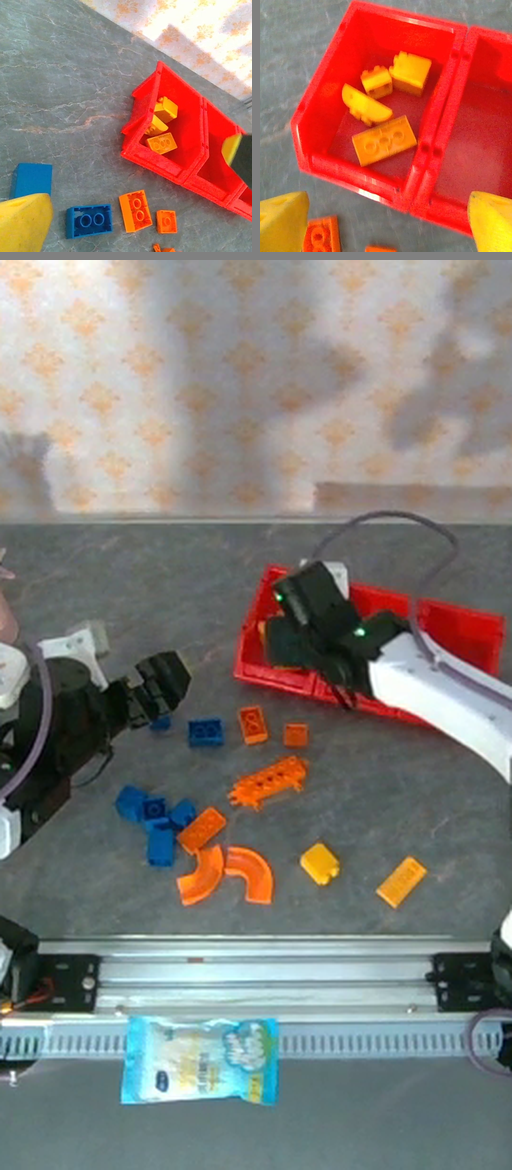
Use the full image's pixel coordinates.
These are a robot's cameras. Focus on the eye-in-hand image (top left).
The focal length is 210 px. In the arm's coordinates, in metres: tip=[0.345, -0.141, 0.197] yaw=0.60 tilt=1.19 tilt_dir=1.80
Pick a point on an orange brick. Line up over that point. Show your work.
Orange brick: pixel (136, 210)
Where the gripper would land: (34, 237)
Offset right in the image ≈ 0.116 m
Offset up in the image ≈ 0.039 m
Image right, in the arm's axes = (cos(yaw), sin(yaw)) = (cos(0.60), sin(0.60)) = (0.825, 0.565)
Image up, in the arm's axes = (-sin(yaw), cos(yaw)) = (-0.565, 0.825)
Move = offset right · image right + offset up · image up = 0.116 · (0.825, 0.565) + 0.039 · (-0.565, 0.825) = (0.074, 0.098) m
New position = tip + move = (0.345, -0.141) + (0.074, 0.098) = (0.419, -0.043) m
Length of the move = √(0.074² + 0.098²) = 0.123 m
Lined up already (within 0.02 m)? 0.123 ≥ 0.02, so no
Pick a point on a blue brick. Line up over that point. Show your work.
Blue brick: pixel (88, 221)
Where the gripper would land: (34, 237)
Offset right in the image ≈ 0.048 m
Offset up in the image ≈ 0.018 m
Image right, in the arm's axes = (cos(yaw), sin(yaw)) = (cos(0.60), sin(0.60)) = (0.825, 0.565)
Image up, in the arm's axes = (-sin(yaw), cos(yaw)) = (-0.565, 0.825)
Move = offset right · image right + offset up · image up = 0.048 · (0.825, 0.565) + 0.018 · (-0.565, 0.825) = (0.029, 0.042) m
New position = tip + move = (0.345, -0.141) + (0.029, 0.042) = (0.374, -0.099) m
Length of the move = √(0.029² + 0.042²) = 0.051 m
Lined up already (within 0.02 m)? 0.051 ≥ 0.02, so no
